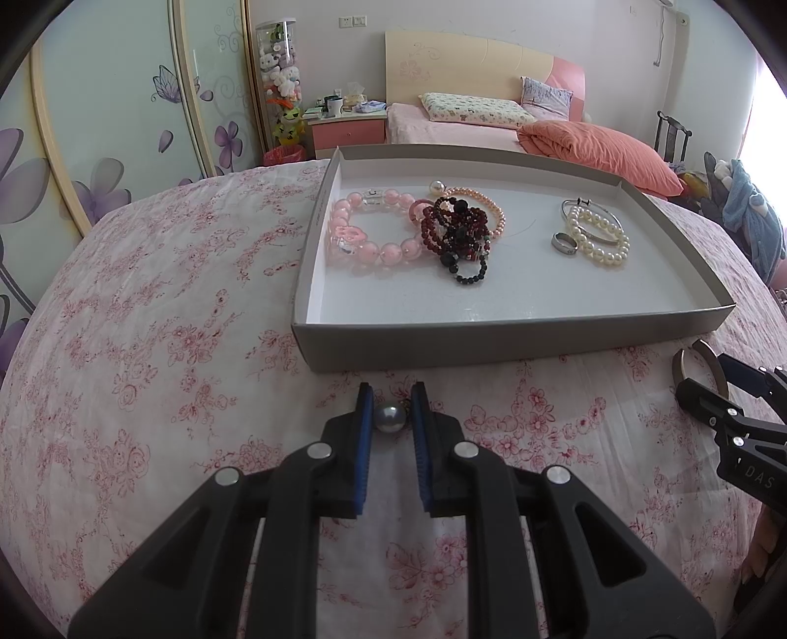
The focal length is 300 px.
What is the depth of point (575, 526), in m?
0.04
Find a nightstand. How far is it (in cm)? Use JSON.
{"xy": [350, 130], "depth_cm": 153.7}
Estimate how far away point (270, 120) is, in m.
1.53
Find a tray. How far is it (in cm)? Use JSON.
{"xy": [542, 303], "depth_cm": 16.6}
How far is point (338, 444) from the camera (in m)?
0.08
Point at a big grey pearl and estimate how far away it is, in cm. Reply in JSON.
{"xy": [389, 416], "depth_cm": 11.9}
